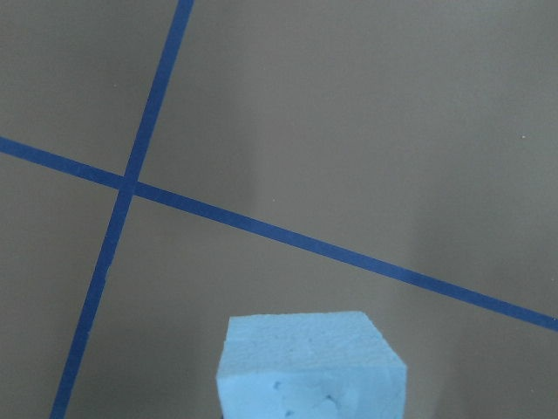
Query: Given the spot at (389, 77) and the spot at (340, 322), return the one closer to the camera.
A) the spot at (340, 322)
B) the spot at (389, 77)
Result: A)
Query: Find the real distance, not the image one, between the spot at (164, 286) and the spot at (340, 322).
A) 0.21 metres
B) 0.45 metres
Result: A)
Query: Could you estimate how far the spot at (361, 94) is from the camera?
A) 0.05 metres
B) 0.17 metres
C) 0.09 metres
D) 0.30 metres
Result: D)
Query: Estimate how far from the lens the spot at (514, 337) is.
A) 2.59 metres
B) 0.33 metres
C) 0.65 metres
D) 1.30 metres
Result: B)
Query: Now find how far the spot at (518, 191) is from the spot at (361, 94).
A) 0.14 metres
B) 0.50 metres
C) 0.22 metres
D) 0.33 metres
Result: A)
